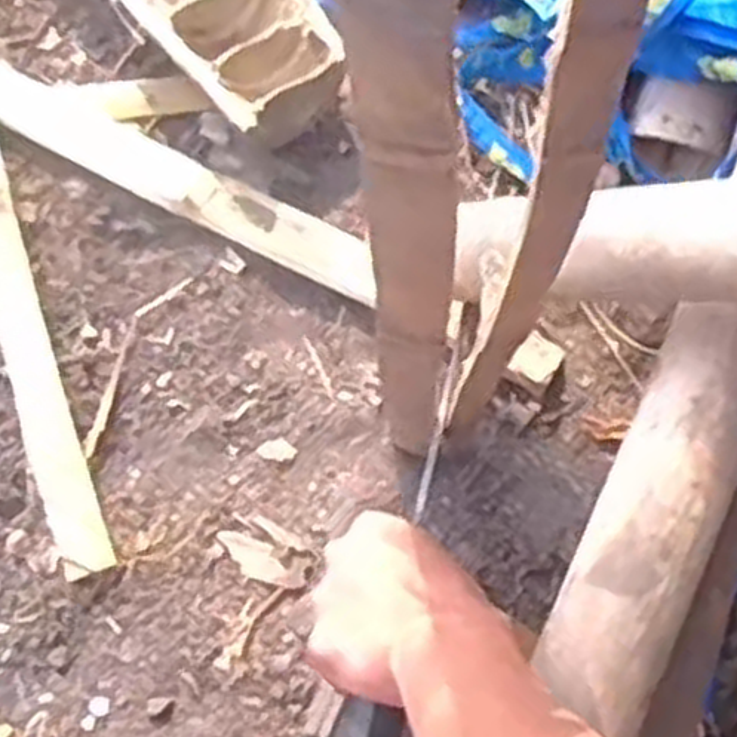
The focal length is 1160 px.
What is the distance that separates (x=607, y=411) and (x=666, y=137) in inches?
6.98

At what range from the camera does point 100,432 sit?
2.374 ft

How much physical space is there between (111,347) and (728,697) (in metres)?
0.430

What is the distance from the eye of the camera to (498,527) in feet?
2.312

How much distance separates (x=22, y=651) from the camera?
0.687m

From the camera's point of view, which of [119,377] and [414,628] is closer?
[414,628]

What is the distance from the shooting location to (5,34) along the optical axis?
825mm

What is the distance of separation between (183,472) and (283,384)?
8.3cm

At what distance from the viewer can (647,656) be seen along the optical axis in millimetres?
521

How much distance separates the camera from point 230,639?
0.676m

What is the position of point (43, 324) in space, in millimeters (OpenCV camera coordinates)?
(-204, -28, 733)

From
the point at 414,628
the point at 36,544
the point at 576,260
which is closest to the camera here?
the point at 414,628

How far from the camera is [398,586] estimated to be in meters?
0.531

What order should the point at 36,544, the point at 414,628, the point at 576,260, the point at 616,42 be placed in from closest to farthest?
the point at 616,42 < the point at 414,628 < the point at 576,260 < the point at 36,544

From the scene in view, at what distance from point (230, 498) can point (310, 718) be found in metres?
0.139

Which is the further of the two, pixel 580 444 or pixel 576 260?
pixel 580 444

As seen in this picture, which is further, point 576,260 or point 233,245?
point 233,245

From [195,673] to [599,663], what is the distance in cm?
26.2

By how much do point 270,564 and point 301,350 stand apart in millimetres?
139

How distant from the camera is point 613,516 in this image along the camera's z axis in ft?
1.801

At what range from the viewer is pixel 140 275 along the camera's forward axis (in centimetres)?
77.0

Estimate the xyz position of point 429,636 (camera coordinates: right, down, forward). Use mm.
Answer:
(25, 111, 480)

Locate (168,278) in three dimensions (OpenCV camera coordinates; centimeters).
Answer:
(-13.2, -6.0, 76.8)
